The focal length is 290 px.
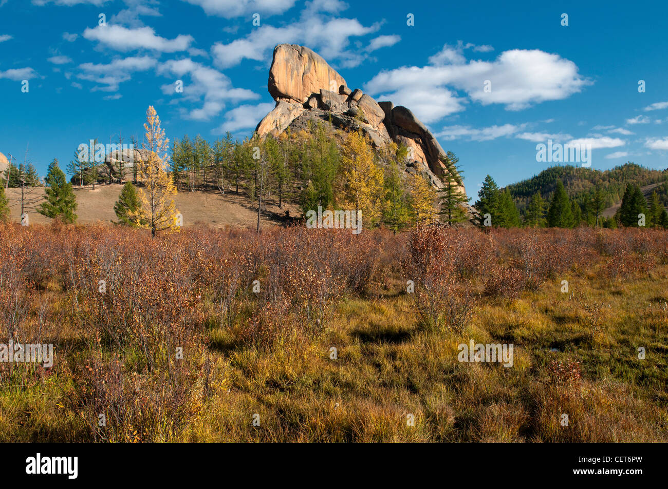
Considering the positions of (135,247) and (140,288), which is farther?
(135,247)

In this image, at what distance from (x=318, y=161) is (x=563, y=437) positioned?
50524mm

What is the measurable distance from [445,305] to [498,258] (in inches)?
365

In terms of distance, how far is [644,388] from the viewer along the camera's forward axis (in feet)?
12.2

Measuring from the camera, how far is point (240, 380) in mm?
3869

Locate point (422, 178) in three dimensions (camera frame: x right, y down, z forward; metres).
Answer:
(8.37, -6.21, 27.50)

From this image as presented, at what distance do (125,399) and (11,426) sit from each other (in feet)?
4.78

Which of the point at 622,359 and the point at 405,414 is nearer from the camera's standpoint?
the point at 405,414

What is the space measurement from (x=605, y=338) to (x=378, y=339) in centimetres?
391

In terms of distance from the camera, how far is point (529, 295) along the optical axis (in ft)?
26.3

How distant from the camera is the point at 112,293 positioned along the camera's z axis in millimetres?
4672

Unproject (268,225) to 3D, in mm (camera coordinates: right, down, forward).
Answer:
(-9724, -2898, 43219)

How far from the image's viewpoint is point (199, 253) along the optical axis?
21.9ft

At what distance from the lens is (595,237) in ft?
57.2

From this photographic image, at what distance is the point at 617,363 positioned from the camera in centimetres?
436

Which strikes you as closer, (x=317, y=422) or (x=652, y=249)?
(x=317, y=422)

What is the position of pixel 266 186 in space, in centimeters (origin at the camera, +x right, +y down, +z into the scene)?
(-1212, -1051, 5225)

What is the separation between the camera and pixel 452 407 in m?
3.34

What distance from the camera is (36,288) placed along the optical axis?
7.89 meters

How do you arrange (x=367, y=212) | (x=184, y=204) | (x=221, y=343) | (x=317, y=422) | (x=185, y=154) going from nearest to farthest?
(x=317, y=422) < (x=221, y=343) < (x=367, y=212) < (x=184, y=204) < (x=185, y=154)

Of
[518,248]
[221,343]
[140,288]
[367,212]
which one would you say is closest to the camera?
[140,288]

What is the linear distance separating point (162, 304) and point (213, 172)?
77576 mm

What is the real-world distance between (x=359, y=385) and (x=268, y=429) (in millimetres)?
1287
